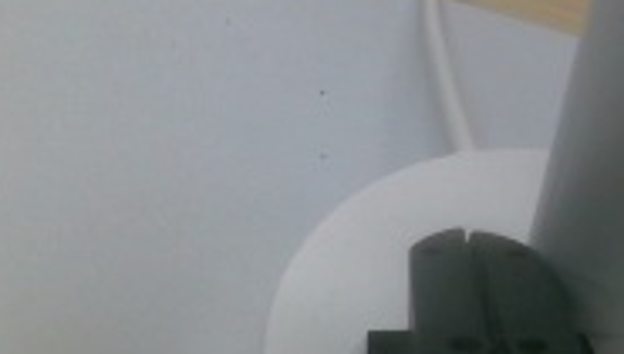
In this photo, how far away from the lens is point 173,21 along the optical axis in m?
0.249

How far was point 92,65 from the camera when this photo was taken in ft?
0.754

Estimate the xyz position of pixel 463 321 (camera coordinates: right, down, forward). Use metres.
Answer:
(0.016, 0.016, 0.076)

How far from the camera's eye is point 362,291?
0.397 ft

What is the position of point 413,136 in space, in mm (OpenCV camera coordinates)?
(28, -11, 201)

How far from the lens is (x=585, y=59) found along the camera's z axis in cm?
7.9

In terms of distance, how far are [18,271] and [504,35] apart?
16.1 cm

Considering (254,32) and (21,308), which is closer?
(21,308)

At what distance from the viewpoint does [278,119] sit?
0.209 metres

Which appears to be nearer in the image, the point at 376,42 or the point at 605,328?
the point at 605,328

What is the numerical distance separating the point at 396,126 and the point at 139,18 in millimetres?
98

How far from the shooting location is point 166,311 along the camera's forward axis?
0.517 ft

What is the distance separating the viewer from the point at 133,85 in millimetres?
222

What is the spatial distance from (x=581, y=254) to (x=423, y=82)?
0.147 meters

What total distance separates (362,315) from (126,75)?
135 millimetres

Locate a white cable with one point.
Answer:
[440, 52]

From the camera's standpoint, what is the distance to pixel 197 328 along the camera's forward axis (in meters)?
0.154

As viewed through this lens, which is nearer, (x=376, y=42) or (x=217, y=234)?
(x=217, y=234)
